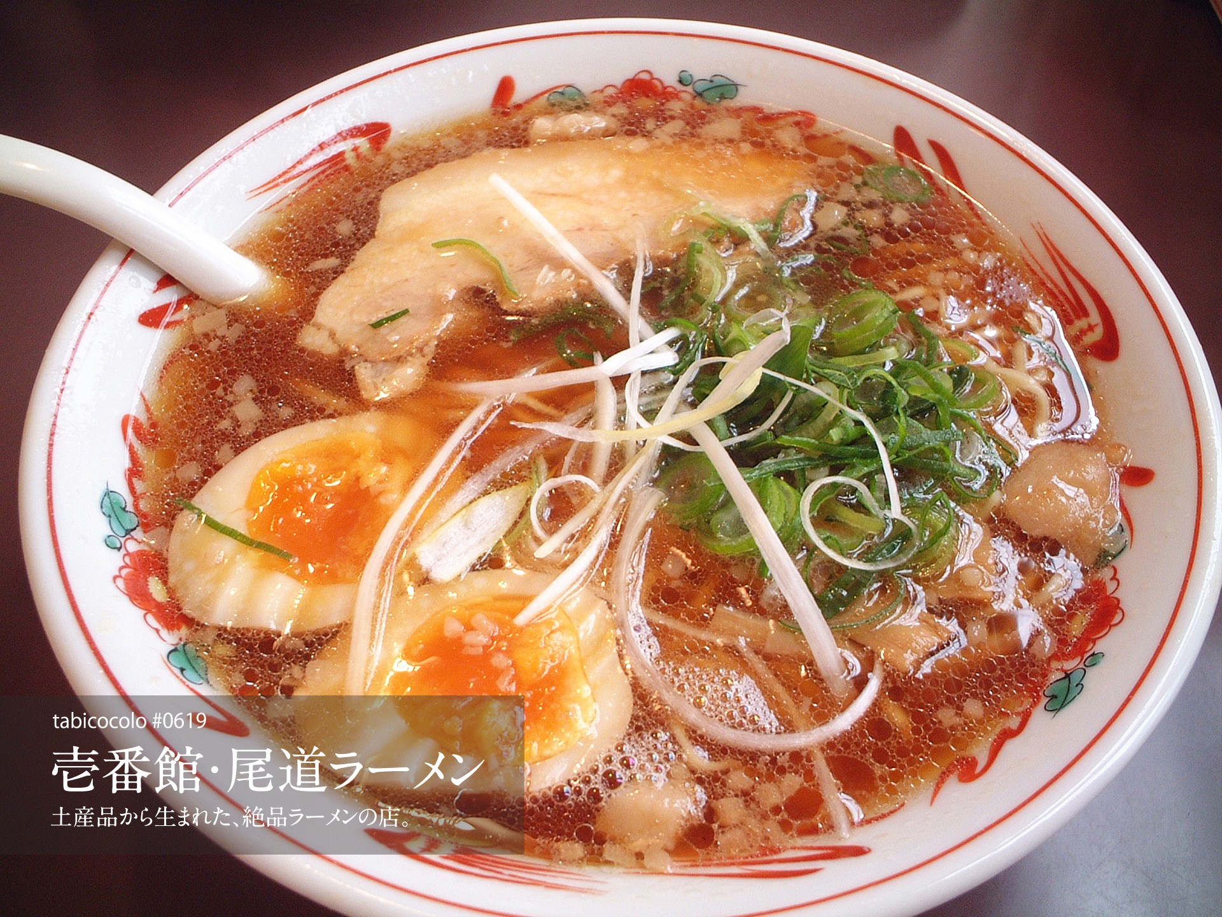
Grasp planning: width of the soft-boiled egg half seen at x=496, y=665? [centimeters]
4.8 centimeters

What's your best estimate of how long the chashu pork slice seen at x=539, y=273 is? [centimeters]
10.9 centimeters

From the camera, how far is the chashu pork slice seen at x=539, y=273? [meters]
0.198 meters

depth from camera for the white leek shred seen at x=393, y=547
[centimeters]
16.6 centimeters

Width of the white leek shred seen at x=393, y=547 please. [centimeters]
0.4 centimeters

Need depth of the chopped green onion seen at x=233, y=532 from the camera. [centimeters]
16.1 centimeters

